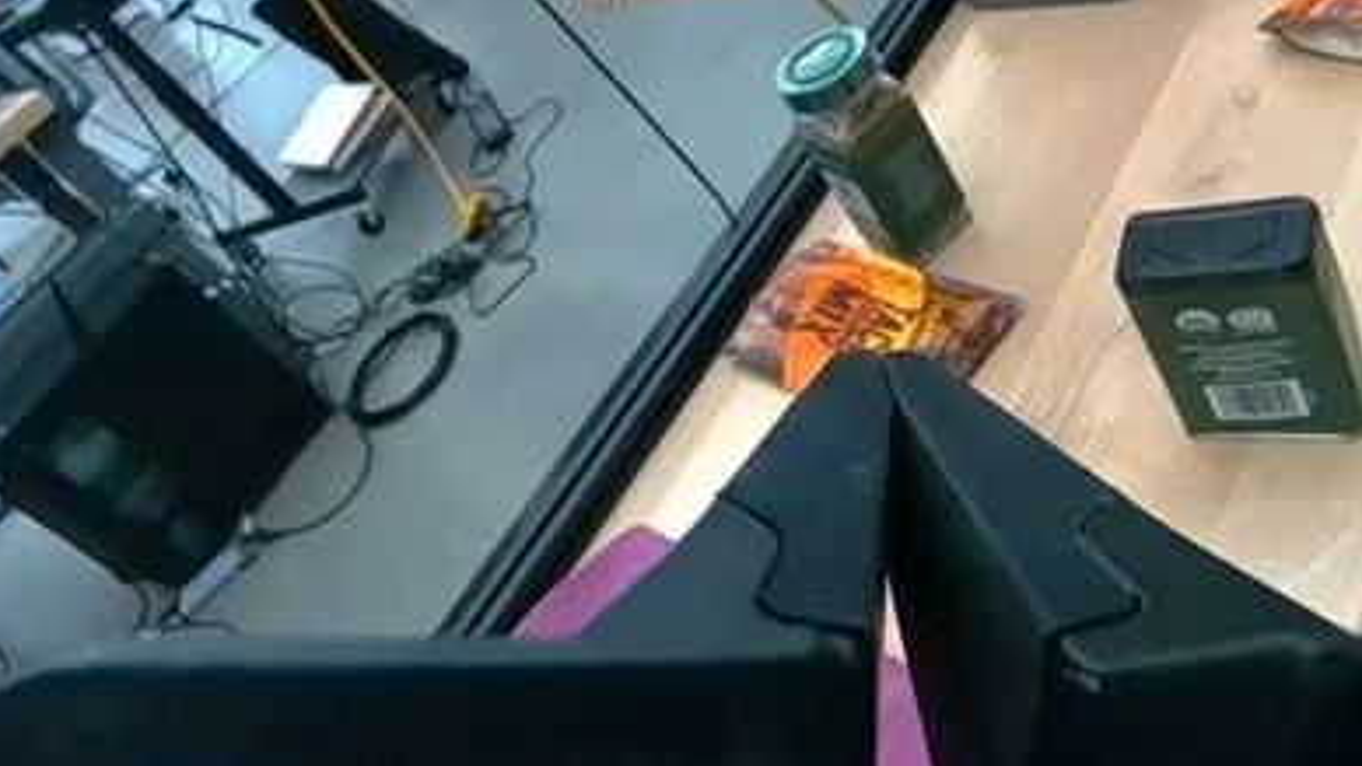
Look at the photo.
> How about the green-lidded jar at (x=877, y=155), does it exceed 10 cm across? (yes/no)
No.
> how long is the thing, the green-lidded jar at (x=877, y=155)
~11.3 cm.
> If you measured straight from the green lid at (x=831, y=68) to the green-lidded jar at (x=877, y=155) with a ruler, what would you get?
~4.4 cm.
